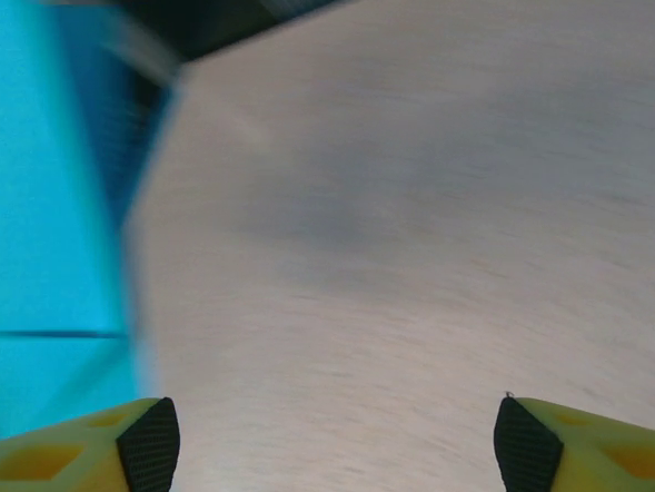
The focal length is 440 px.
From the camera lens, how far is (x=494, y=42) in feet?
1.288

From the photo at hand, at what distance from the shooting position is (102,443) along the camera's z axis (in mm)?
70

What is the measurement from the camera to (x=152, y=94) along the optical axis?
849 millimetres

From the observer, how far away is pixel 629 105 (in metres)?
0.300

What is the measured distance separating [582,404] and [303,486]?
0.224 meters

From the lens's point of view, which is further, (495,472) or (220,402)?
(220,402)

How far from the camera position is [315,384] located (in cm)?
38.2

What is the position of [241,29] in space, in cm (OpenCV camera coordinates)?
(-13.9, -35.1, 71.3)

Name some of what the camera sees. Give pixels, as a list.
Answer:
- sheet (39,209)

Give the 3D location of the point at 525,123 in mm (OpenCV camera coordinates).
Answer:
(157, -97, 345)

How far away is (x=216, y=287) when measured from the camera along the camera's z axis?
0.522 m

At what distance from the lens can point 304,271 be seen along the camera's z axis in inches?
17.33

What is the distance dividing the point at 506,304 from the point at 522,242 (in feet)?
0.155

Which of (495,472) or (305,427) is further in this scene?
(305,427)

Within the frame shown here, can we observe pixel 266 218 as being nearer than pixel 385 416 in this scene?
No

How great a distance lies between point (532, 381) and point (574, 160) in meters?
0.158

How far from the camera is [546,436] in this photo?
0.237 ft

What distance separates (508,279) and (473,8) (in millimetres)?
278
